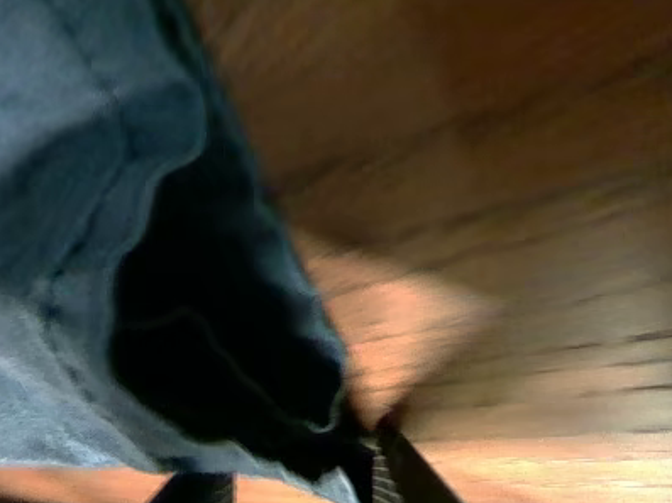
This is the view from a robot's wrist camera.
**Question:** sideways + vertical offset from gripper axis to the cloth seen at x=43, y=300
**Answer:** 3.6 cm left, 3.6 cm up

